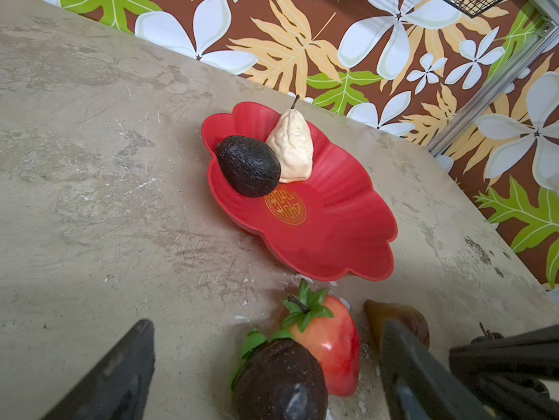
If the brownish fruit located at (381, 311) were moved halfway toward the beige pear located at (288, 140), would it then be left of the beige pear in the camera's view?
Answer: No
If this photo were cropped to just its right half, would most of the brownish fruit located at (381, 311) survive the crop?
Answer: Yes
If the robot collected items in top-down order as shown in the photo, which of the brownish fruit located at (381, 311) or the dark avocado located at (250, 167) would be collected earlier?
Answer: The dark avocado
